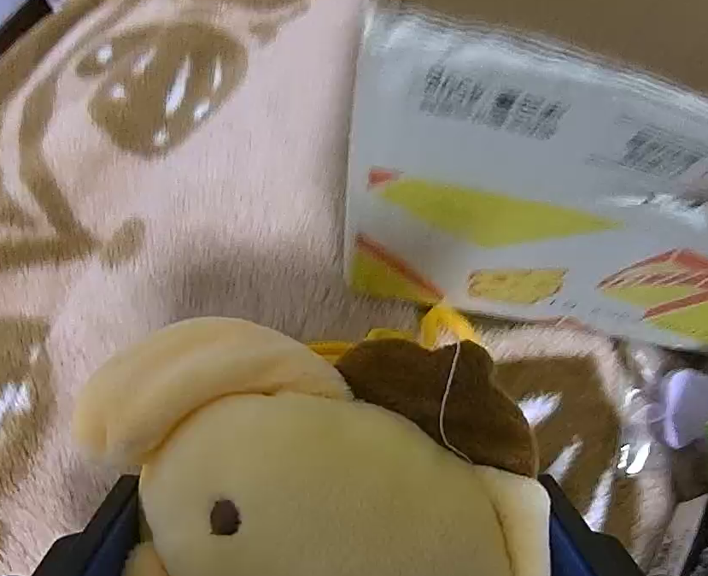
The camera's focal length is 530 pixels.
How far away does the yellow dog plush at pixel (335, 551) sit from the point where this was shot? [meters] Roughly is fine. It's roughly 0.08m from the lens.
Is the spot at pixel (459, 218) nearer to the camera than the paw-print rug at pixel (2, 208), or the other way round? The spot at pixel (459, 218) is closer.
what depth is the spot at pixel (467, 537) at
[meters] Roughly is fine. It's 0.08m away.
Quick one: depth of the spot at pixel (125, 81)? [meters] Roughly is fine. Close to 0.24m.
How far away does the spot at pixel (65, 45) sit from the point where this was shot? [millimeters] 280mm, roughly.
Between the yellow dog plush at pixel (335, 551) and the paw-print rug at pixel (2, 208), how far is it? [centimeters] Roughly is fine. Straight line: 22cm.
